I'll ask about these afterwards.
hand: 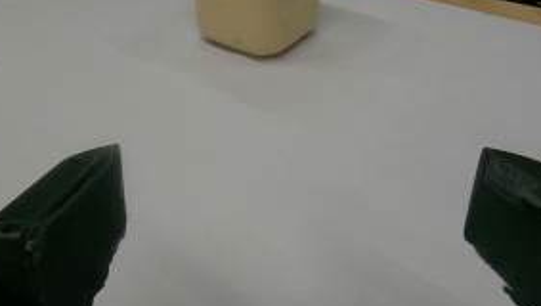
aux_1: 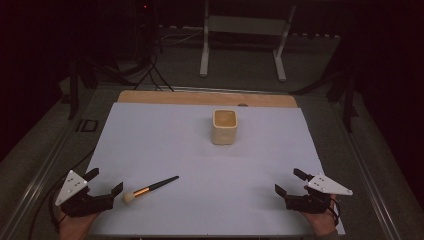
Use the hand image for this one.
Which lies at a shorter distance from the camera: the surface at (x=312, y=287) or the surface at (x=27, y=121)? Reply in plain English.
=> The surface at (x=312, y=287) is closer to the camera.
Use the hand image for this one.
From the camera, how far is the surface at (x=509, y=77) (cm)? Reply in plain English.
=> It's roughly 31.1 centimeters from the lens.
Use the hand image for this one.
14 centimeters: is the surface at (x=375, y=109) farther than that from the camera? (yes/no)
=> Yes
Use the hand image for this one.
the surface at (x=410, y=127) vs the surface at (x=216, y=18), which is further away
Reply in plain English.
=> That's the surface at (x=216, y=18).
